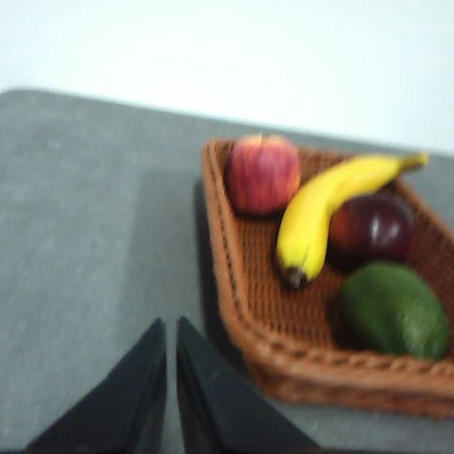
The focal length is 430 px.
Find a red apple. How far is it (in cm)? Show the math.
Pixel: (264, 173)
Edge pixels: (263, 136), (263, 215)
Size in the image = 215 - 136 = 79 px
Real size ≈ 7.3 cm
Distance from the camera = focal length * real size / size in the image = 430 * 7.3 / 79 = 39.7 cm
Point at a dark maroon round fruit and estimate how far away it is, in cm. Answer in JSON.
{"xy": [372, 228], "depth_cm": 33.2}
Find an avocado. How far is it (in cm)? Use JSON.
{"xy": [393, 309], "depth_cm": 25.3}
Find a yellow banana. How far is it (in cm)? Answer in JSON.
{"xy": [323, 212], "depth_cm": 36.1}
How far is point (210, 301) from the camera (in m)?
0.319
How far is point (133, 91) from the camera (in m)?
0.699
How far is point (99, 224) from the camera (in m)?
0.388
